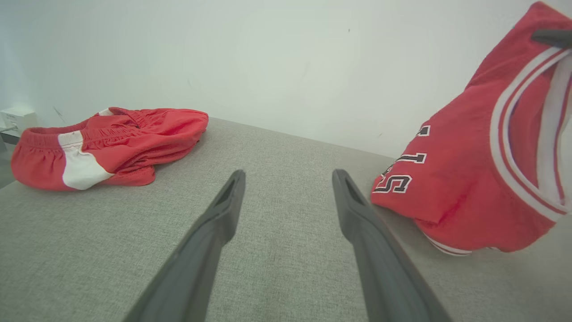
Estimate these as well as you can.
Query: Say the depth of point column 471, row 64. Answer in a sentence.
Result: It's 548 millimetres away.
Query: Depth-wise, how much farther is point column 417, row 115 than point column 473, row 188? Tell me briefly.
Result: About 407 millimetres.
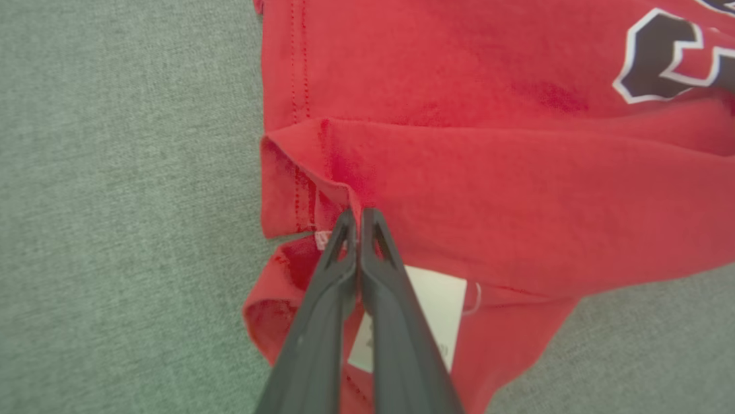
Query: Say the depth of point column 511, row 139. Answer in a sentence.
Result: It's 115 millimetres away.
